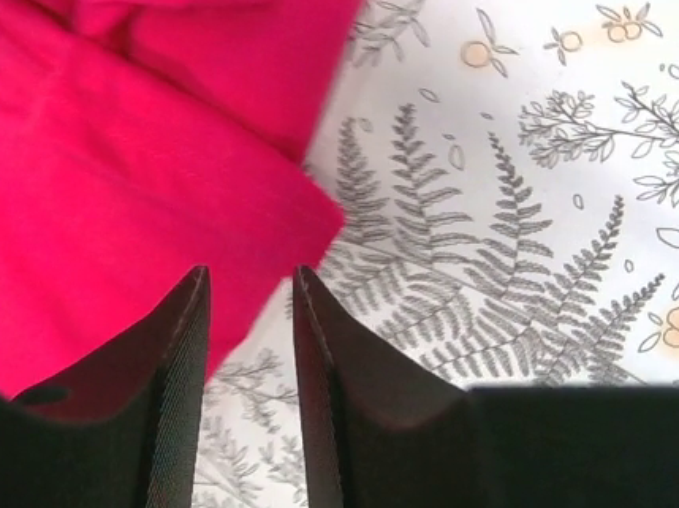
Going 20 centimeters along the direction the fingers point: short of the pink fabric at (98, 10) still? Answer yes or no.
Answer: No.
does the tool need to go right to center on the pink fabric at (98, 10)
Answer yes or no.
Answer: No.
